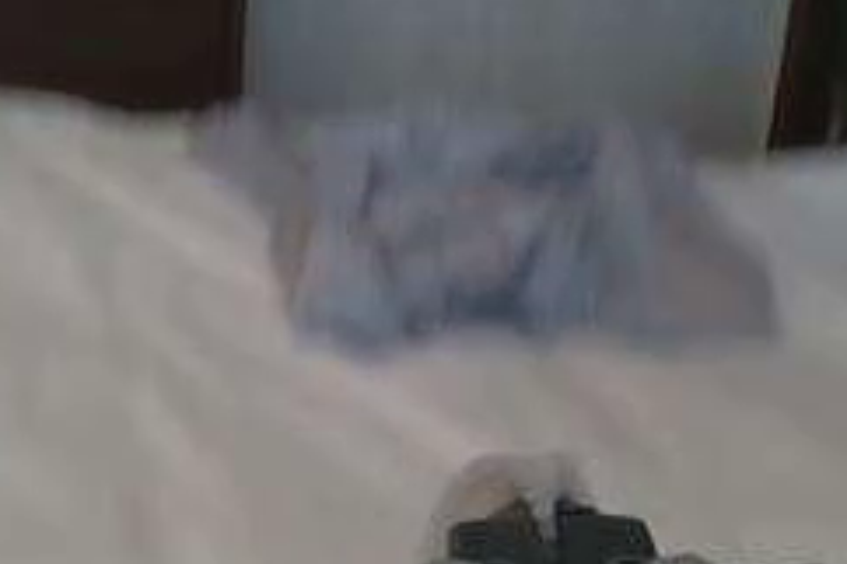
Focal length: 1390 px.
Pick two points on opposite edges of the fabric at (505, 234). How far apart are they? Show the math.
Real span: about 41.0 cm
Endpoints: (275, 228), (741, 242)
Span in pixels = sqrt((741 - 275)^2 + (242 - 228)^2) = 466 px
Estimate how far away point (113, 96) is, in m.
2.922
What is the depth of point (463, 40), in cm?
362.4
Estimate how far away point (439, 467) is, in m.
0.773
